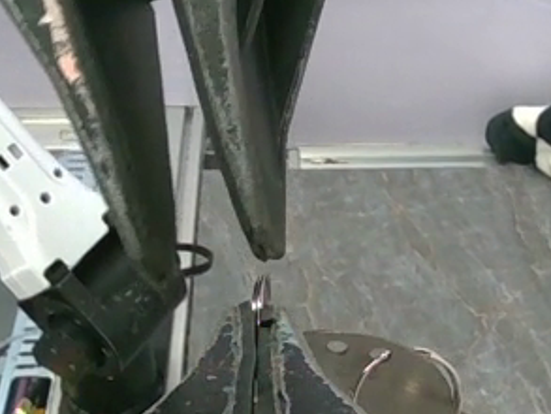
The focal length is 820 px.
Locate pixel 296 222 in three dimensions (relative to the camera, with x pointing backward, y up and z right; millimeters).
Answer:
(-676, -14, 17)

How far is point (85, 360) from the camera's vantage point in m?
0.448

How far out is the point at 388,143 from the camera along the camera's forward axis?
789mm

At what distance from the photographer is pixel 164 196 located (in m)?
0.155

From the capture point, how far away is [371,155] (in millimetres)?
761

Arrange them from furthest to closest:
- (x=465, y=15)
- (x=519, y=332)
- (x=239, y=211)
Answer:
(x=465, y=15), (x=519, y=332), (x=239, y=211)

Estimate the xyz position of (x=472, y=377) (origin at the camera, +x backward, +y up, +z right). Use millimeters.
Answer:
(-568, -120, 138)

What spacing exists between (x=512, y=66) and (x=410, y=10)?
0.116 meters

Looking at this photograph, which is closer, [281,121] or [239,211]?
[239,211]

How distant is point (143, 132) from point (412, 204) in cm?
55.3

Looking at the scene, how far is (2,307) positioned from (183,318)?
0.453 feet

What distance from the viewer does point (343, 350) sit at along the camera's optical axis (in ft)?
1.888

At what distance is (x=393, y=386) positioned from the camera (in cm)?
55.7

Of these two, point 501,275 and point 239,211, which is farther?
point 501,275

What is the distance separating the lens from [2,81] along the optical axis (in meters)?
0.757

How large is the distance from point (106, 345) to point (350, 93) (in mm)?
408

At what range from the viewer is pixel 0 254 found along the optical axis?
0.438 metres

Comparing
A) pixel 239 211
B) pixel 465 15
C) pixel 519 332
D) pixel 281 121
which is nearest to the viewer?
pixel 239 211

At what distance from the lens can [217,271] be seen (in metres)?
0.640

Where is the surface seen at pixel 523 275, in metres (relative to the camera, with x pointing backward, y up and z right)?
(-0.632, -0.054, 0.193)

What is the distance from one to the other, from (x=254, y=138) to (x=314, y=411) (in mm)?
63

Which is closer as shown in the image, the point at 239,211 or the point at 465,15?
the point at 239,211

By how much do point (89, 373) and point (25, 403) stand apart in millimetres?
105
